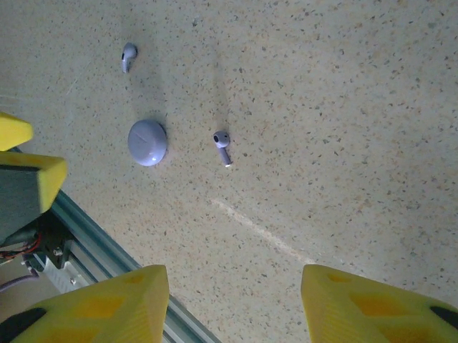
Q1. Move the end effector until it points at the earbud at (129,51) — how far in each direction, sideways and vertical? Use a full sentence.
A1. The end effector points straight at the earbud at (129,51) after shifting 11.3 centimetres to the left and 5.8 centimetres up.

Q2. Relative to the hand, does the pale scratch at (277,242) fall on the left or right? Use a full sentence.
A2. The pale scratch at (277,242) lies to the gripper's right.

Q3. Distance from the jaw tips to the earbud at (129,51) along the approach axis? Use a full sentence.
A3. Along the tool axis, the earbud at (129,51) sits beyond the tool tip by 26.6 centimetres.

